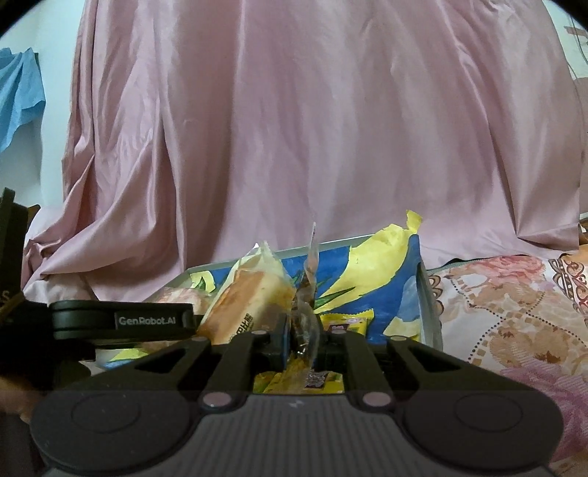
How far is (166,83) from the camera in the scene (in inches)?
13.84

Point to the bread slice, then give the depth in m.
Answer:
(250, 301), 0.185 m

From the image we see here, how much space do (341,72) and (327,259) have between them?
0.913 feet

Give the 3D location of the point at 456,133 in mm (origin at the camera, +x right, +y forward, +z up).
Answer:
(262, 360, 200)

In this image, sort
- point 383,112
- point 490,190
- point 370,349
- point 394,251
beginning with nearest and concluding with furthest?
point 370,349
point 394,251
point 383,112
point 490,190

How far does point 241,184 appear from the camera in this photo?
0.499m

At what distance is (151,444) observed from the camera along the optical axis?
36 mm

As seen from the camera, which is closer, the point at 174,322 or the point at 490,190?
the point at 174,322

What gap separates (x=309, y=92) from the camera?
367 mm

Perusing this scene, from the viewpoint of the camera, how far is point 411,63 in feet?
1.032

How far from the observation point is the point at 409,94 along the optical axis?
1.110 ft

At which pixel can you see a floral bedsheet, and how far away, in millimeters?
(515,312), 149 millimeters

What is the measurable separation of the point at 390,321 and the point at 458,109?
38.3 cm

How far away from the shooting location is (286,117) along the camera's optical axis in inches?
16.49

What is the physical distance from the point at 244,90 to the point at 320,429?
1.800ft

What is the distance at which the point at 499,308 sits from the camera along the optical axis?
6.29 inches

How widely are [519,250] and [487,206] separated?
0.100 meters

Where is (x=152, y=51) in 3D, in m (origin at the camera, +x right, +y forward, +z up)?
(-0.312, 0.398, 0.438)
